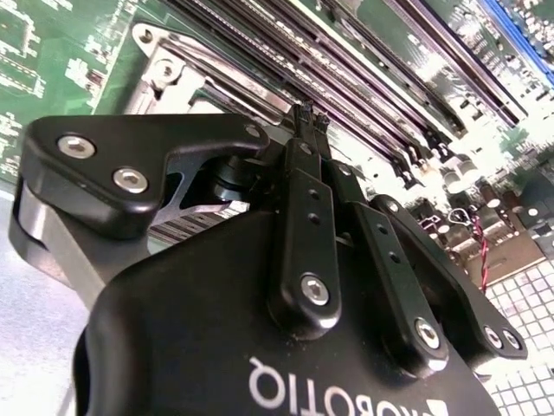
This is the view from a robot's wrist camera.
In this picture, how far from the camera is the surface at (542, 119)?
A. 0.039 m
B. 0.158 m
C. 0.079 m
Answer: B
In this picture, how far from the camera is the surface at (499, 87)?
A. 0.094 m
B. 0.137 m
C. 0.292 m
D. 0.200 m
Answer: B
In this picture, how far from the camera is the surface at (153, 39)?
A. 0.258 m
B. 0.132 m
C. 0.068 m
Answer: B
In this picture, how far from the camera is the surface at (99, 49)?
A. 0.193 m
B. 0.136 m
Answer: B
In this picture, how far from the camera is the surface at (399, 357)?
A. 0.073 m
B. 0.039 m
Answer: A
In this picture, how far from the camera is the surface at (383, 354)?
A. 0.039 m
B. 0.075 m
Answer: B
